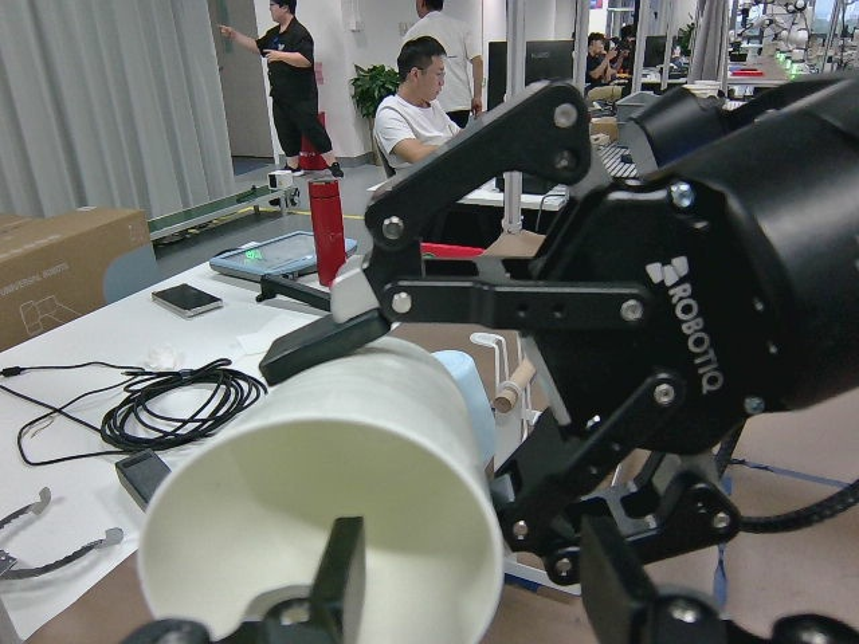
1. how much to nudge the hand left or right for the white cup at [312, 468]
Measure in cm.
4.6 to the left
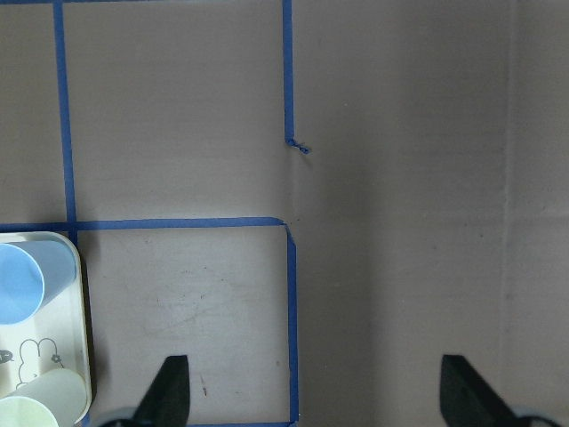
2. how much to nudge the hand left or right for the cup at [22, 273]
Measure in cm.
29.9 to the left
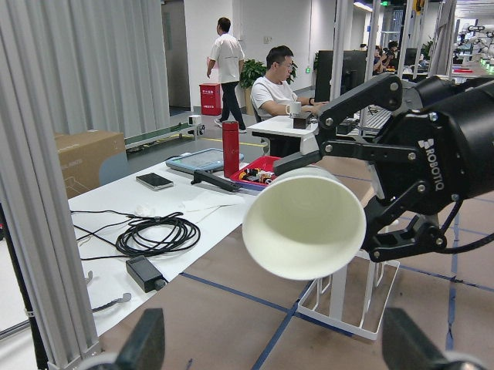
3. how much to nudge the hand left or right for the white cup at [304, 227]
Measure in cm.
2.7 to the right
